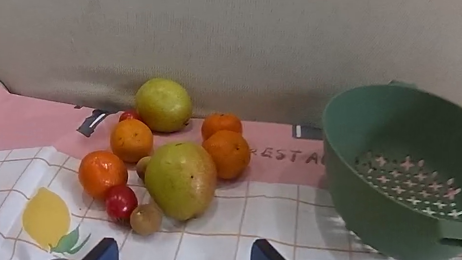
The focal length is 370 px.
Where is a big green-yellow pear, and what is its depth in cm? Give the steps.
Pixel: (180, 179)
Endpoints: (163, 145), (202, 214)
Apparent size = √((202 − 163)² + (214 − 145)²) = 79 px
True size ≈ 7.0 cm
Distance from the camera = focal length × true size / apparent size = 370 × 7.0 / 79 = 32.8 cm
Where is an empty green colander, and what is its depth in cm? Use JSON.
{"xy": [420, 166], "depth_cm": 34.8}
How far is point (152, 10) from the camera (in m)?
0.438
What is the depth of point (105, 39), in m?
0.468
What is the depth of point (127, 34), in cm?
45.8
